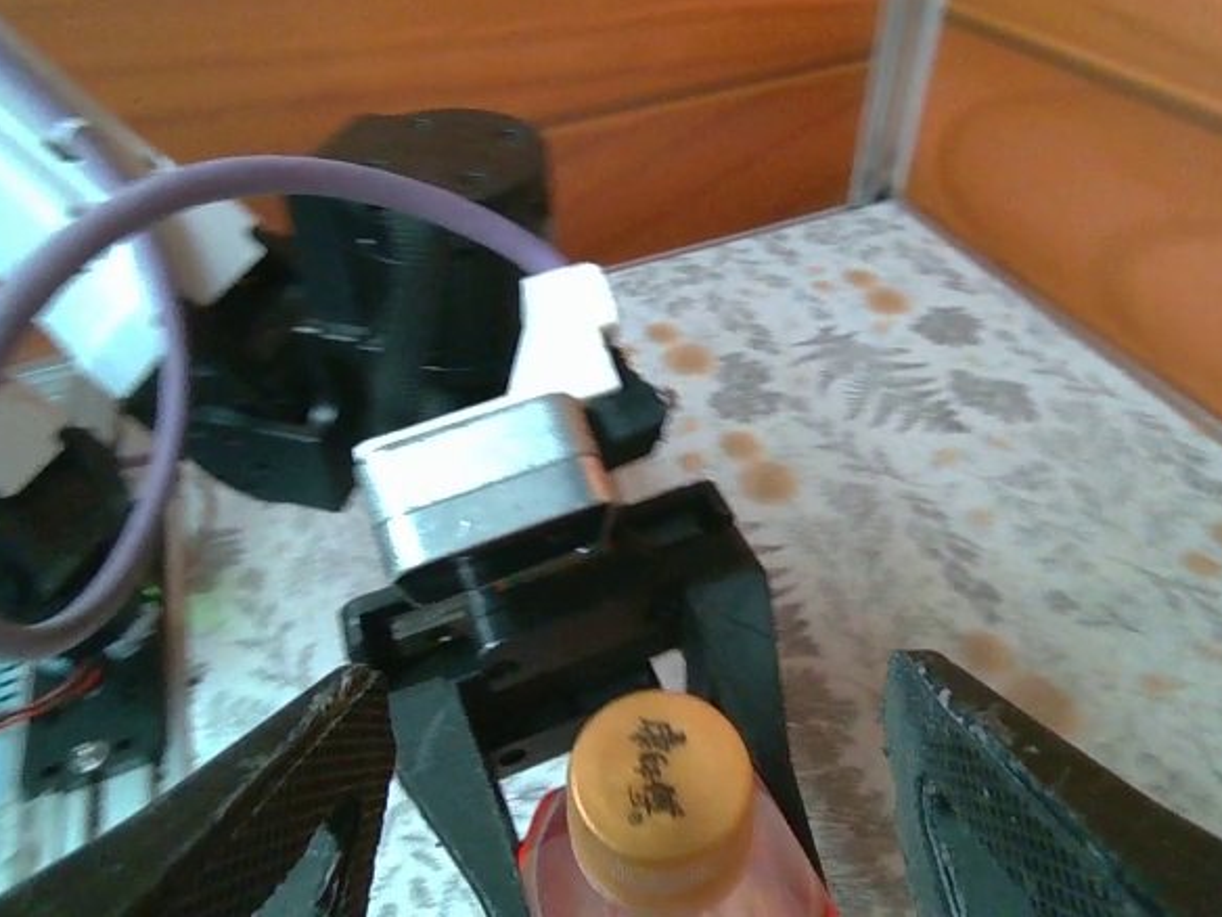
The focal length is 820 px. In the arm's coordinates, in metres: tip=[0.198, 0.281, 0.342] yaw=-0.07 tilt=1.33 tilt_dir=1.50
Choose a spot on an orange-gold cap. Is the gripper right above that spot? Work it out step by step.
Orange-gold cap: at (658, 765)
Where the gripper would land: (640, 821)
Error right in the picture ≈ 0.003 m
Error up in the picture ≈ 0.009 m
Picture right, in the arm's axes = (cos(yaw), sin(yaw)) = (cos(-0.07), sin(-0.07)) = (0.998, -0.070)
Picture up, in the arm's axes = (-sin(yaw), cos(yaw)) = (0.070, 0.998)
Move = error right × picture right + error up × picture up = 0.003 × (0.998, -0.070) + 0.009 × (0.070, 0.998) = (0.004, 0.009) m
Goal = tip + move = (0.198, 0.281) + (0.004, 0.009) = (0.202, 0.290) m
Distance to move = √(0.004² + 0.009²) = 0.010 m
Lined up (within 0.02 m)? 0.010 < 0.02, so yes
